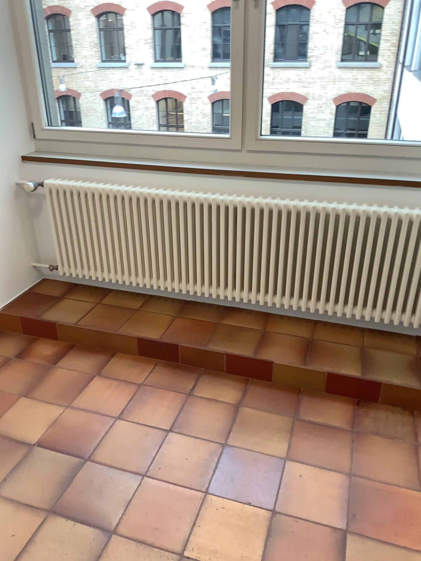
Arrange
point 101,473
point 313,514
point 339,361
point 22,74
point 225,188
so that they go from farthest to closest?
point 22,74
point 225,188
point 339,361
point 101,473
point 313,514

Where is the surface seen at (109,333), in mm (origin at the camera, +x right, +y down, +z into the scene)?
(-544, 320, 2529)

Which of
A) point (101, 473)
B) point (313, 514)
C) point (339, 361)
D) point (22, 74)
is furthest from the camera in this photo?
point (22, 74)

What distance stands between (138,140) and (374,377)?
179cm

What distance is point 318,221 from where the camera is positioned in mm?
2312

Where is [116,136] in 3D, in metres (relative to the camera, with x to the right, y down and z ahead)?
(-0.54, -0.81, 2.71)

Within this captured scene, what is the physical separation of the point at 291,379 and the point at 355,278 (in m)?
0.62

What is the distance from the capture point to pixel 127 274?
2789 mm

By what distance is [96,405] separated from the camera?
2152 mm

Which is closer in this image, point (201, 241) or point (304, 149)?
point (304, 149)

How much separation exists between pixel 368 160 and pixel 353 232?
36cm

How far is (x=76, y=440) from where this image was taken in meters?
1.95

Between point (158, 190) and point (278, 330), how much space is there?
100cm

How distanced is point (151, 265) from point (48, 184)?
0.76 metres

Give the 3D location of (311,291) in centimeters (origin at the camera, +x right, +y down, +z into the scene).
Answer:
(54, 9, 248)

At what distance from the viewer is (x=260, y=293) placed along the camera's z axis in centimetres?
256

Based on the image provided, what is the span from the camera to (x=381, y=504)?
1.67 metres

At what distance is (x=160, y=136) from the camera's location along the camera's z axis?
2637 mm

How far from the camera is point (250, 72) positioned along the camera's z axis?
227cm

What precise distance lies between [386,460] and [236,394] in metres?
0.70

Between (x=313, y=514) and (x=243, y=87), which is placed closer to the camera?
(x=313, y=514)

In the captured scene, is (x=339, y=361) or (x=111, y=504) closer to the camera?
(x=111, y=504)

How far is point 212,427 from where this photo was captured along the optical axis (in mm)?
2027
